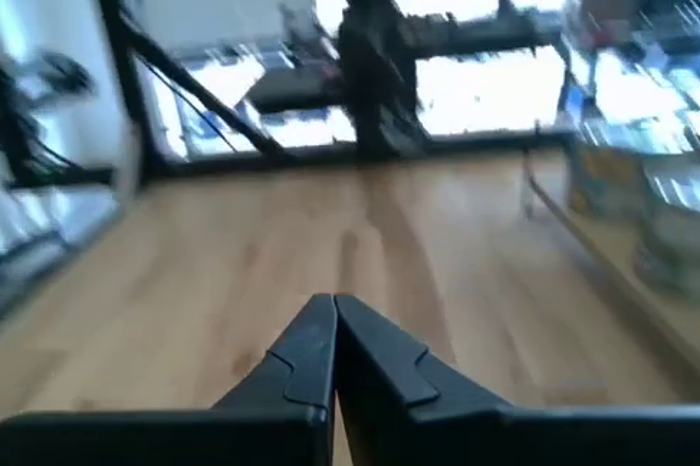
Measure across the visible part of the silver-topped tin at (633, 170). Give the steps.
True span ≈ 7.6 cm
Endpoints: (631, 125), (636, 216)
Span in pixels = sqrt((636 - 631)^2 + (216 - 125)^2) = 91 px
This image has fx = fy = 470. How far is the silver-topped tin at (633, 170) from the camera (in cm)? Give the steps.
Distance = focal length * true span / span in pixels = 470 * 7.6 / 91 = 39.3 cm
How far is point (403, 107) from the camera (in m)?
0.70
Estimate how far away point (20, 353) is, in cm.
39.3
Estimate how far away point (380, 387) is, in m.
0.07
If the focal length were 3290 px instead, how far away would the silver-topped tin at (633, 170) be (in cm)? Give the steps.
Distance = focal length * true span / span in pixels = 3290 * 7.6 / 91 = 274.8 cm
